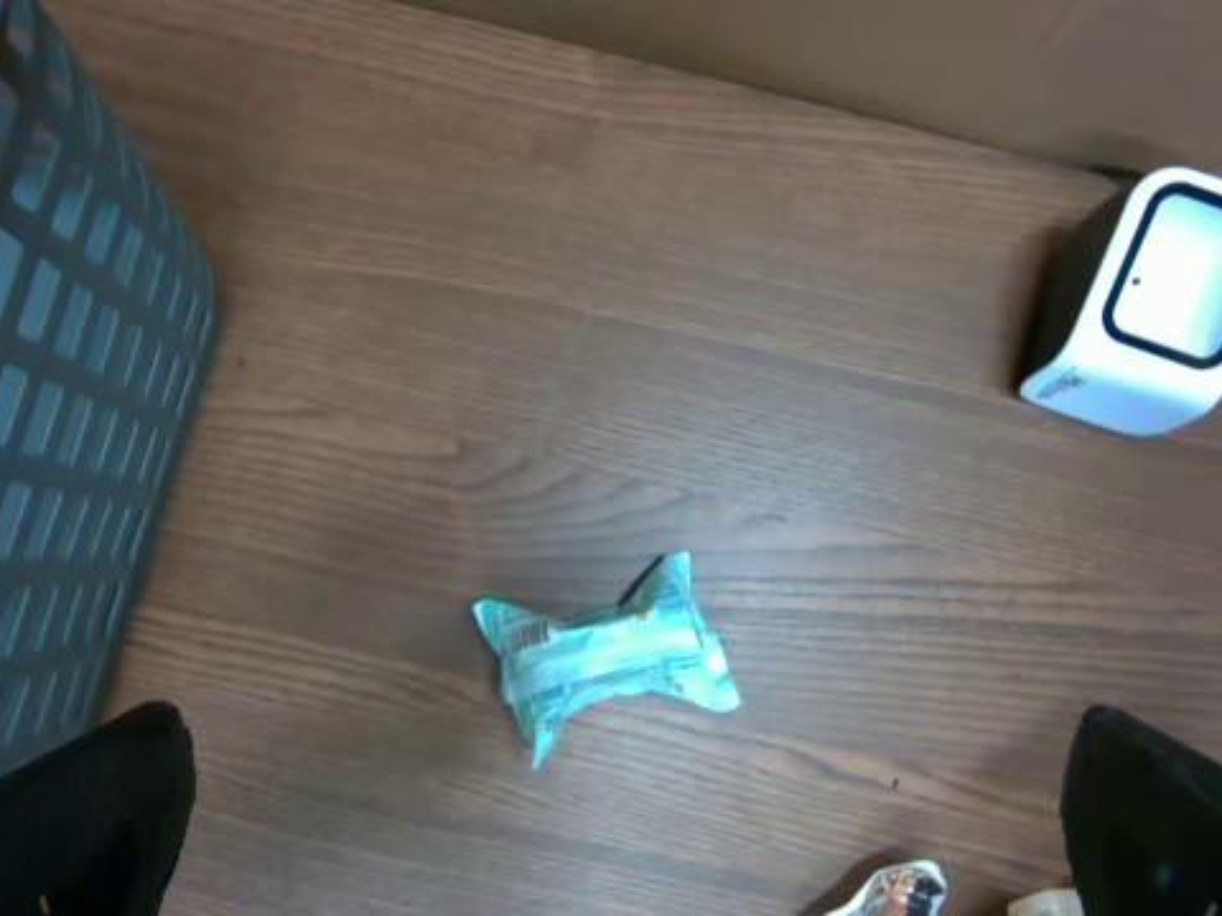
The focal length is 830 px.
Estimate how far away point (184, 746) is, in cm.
9.4
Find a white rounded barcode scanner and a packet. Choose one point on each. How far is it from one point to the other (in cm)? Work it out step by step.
White rounded barcode scanner: pixel (1164, 268), depth ≈ 42.3 cm
Packet: pixel (640, 647), depth ≈ 40.8 cm
Difference in the image plane ≈ 33.2 cm
Depth difference = 42.3 − 40.8 = 1.5 cm
Distance = √(difference in the image plane² + depth difference²) = √(33.2² + 1.5²) = 33.2 cm
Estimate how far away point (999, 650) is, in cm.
46.5
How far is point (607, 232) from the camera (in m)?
0.485
